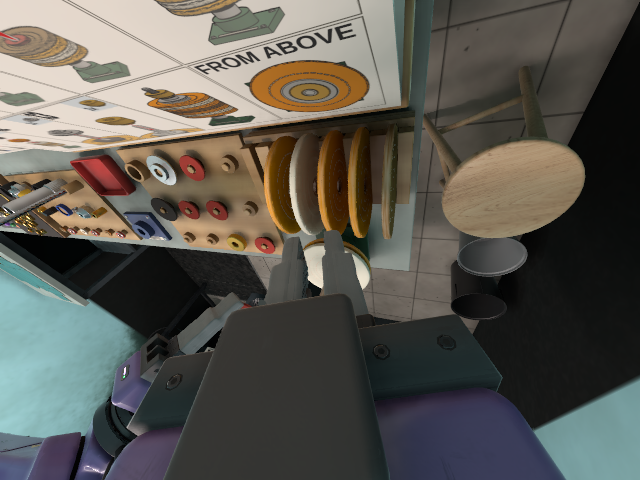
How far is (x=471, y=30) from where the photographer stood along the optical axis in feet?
2.35

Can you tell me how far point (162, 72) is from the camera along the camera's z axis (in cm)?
10.8

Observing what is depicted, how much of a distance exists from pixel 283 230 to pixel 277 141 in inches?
3.26

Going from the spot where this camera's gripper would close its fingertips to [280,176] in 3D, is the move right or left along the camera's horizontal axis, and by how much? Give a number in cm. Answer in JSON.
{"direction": "left", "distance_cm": 3.4}

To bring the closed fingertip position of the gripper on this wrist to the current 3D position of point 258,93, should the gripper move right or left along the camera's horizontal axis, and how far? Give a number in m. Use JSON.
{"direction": "left", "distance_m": 0.033}

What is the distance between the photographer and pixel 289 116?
176mm

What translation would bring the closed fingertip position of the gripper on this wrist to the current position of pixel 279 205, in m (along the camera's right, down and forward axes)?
(-0.035, -0.040, 0.056)

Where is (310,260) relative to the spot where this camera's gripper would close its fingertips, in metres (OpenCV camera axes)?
(-0.010, 0.020, 0.150)

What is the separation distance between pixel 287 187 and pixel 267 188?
0.116 feet

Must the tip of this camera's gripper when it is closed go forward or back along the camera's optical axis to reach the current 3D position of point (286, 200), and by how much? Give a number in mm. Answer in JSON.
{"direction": "forward", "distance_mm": 69}

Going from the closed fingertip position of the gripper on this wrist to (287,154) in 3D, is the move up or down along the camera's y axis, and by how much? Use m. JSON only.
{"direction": "up", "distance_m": 0.091}

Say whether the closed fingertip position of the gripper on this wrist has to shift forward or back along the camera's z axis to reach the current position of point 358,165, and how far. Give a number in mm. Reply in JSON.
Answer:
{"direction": "forward", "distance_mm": 20}

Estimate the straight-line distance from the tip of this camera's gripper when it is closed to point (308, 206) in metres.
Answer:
0.07

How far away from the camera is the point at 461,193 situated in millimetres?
622

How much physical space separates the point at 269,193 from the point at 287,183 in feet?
0.12

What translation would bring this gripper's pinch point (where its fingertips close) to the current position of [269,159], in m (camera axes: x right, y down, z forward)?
(-0.041, -0.077, 0.039)

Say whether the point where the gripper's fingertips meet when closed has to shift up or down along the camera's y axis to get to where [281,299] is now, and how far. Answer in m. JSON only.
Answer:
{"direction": "down", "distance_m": 0.019}

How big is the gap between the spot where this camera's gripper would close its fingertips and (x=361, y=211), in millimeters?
68

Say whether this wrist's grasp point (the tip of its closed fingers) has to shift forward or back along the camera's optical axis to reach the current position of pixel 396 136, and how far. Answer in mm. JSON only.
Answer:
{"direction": "forward", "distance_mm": 45}

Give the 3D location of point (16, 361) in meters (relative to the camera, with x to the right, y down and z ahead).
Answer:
(-1.969, 0.788, 1.475)
